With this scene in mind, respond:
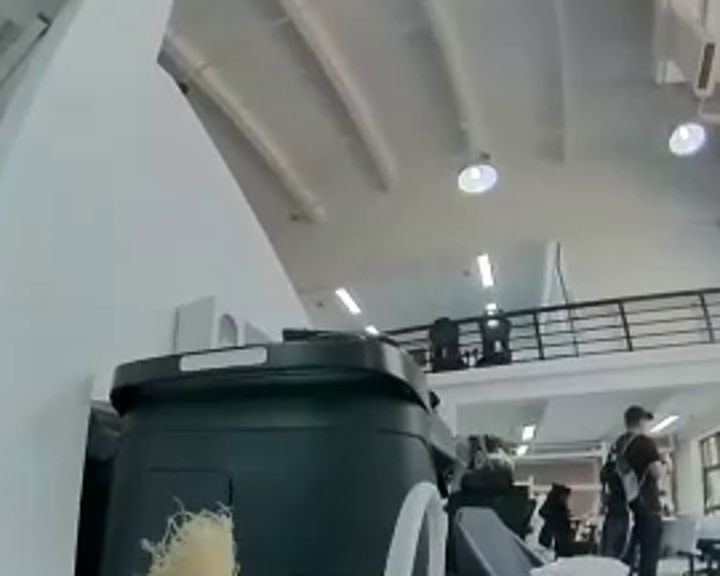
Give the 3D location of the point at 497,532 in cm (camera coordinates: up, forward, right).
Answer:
(-53.4, 86.2, 35.8)

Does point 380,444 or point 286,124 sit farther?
point 286,124

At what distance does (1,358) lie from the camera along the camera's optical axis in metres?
0.41

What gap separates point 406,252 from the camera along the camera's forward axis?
6.01 m

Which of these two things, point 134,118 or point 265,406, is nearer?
point 265,406

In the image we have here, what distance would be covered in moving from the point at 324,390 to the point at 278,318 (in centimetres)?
258.4

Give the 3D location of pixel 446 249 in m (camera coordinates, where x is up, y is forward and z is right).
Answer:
(0.531, 5.887, 1.163)

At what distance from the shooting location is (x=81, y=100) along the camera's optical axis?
703 mm

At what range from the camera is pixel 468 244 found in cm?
582.6

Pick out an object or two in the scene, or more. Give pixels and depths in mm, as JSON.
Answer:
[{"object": "scrubber", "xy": [196, 566], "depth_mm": 85}, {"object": "mezzanine railing", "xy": [582, 321], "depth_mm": 5311}]

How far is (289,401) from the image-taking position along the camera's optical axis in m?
0.54

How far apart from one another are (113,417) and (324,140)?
5058mm

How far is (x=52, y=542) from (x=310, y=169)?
18.648 feet

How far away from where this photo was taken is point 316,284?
626.0 cm

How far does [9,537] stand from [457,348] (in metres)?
5.79

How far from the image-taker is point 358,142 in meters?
5.48

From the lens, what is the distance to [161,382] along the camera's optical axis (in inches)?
20.89

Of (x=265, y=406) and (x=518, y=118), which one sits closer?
(x=265, y=406)
